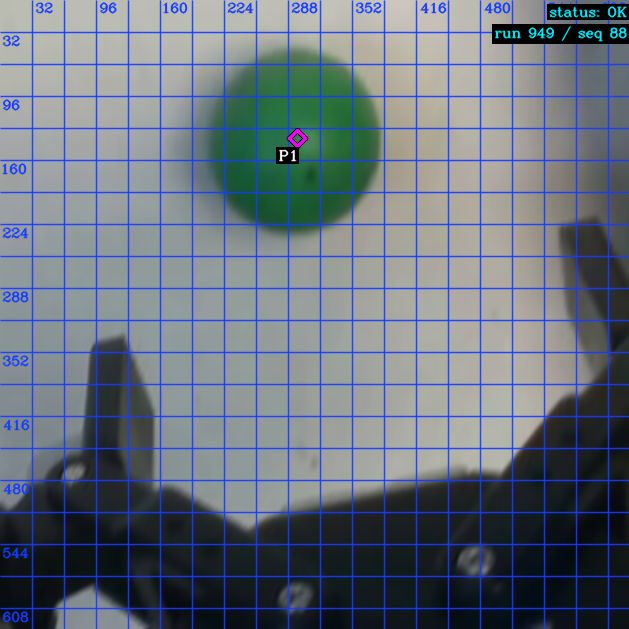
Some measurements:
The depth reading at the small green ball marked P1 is 294 millimetres.
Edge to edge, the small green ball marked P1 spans 43 millimetres.
